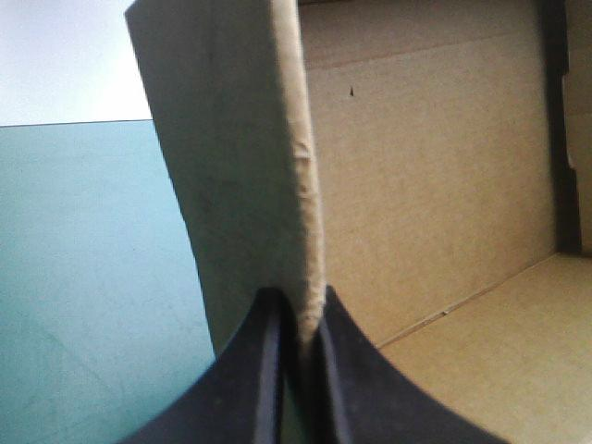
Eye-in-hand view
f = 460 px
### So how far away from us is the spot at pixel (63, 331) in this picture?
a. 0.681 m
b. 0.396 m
b.

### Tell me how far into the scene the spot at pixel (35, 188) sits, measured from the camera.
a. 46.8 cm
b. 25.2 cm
a.

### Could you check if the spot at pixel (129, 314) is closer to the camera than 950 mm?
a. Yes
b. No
a.

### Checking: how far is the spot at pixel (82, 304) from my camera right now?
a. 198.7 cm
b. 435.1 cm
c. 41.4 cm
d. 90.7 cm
c.

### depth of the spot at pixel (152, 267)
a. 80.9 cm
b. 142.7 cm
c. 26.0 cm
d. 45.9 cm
d.

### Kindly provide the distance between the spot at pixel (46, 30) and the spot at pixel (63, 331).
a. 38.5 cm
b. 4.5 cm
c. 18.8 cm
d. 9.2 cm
a.

